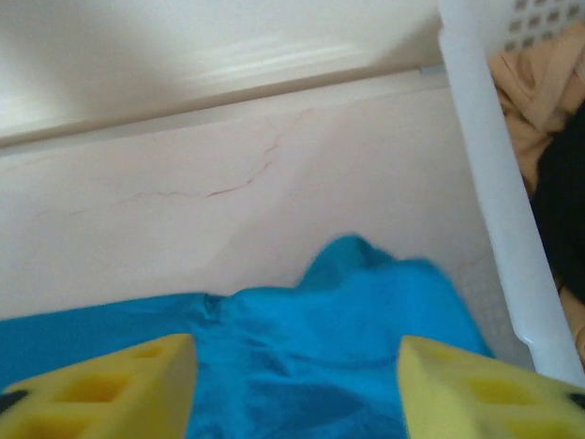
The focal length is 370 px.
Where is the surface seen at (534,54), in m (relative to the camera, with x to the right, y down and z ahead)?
(0.143, -0.097, 0.215)

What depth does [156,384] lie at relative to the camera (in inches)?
2.73

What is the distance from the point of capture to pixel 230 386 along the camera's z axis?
246 millimetres

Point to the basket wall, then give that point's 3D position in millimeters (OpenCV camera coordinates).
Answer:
(491, 184), at (78, -14, 143)

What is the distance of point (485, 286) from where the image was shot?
0.752 feet

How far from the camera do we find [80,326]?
0.291 metres

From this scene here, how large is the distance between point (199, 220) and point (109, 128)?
146 mm

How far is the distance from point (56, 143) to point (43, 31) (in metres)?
0.133

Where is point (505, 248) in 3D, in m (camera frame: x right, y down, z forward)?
(0.079, 0.011, 0.135)

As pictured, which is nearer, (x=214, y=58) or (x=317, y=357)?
(x=317, y=357)

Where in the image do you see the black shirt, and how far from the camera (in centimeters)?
(571, 184), 19.6 centimeters

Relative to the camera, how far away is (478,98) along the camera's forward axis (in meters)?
0.155

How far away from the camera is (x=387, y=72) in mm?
296

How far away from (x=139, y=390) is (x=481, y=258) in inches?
8.88

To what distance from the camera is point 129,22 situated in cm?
25.2

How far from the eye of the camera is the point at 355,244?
0.810 feet

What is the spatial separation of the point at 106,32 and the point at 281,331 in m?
0.242

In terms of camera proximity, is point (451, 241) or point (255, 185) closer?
point (451, 241)

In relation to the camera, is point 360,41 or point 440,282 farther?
point 360,41
